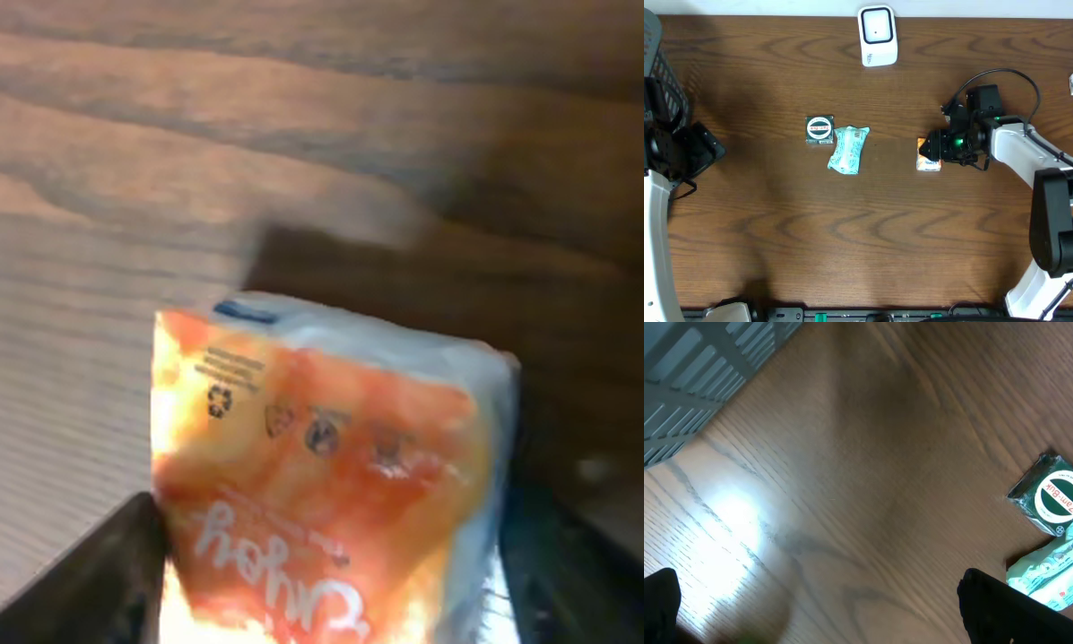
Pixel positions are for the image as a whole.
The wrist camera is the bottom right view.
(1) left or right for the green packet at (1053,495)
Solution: From what I can see, right.
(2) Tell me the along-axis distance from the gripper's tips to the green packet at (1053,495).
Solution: 192mm forward.
